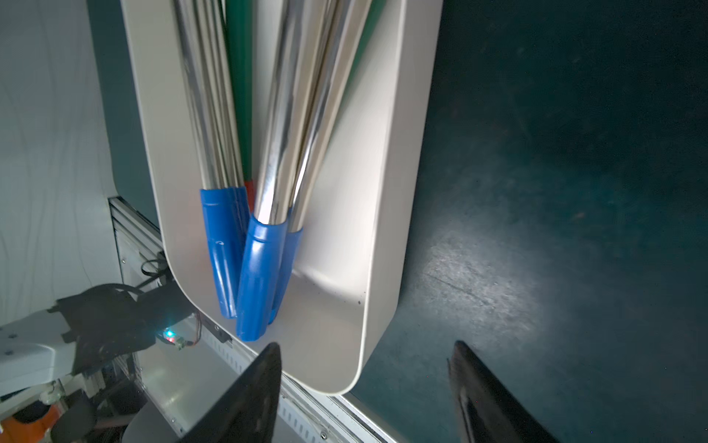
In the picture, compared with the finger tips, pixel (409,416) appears lower.
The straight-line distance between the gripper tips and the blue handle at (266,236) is 11.9 centimeters.
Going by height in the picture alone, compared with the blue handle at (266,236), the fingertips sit lower.
